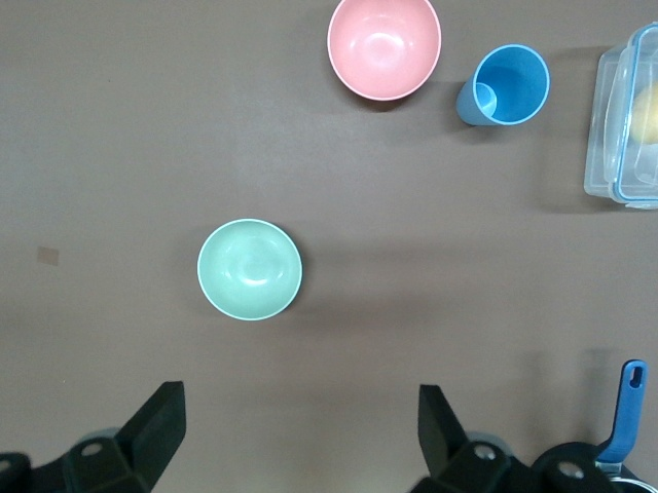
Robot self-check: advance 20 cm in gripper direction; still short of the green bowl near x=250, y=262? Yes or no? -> yes
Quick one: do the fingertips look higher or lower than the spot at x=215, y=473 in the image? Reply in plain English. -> The fingertips are higher in the image.
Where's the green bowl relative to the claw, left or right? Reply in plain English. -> Hmm, left.
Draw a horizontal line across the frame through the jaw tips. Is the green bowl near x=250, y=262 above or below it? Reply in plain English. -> The green bowl near x=250, y=262 appears above the jaw tips in the frame.
